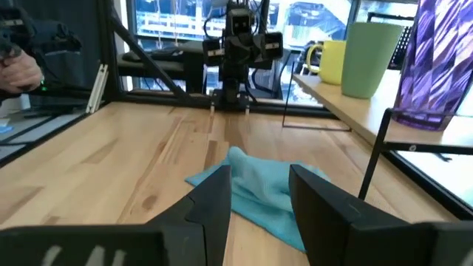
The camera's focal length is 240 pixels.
In a nearest-first ordering of the yellow mug and the purple tumbler by distance from the camera, would placing the purple tumbler second be correct or wrong?
=> Wrong
Of left or right, which half of the picture lacks the yellow mug?
=> Left
After a left-right flip of the image, is the yellow mug to the left or right of the purple tumbler?
=> Right
To drag the green cup toward the centre of the photo, which way should it be pulled, right or left?
=> Left
If this photo were mirrored left to right, would the purple tumbler end up on the right half?
=> No
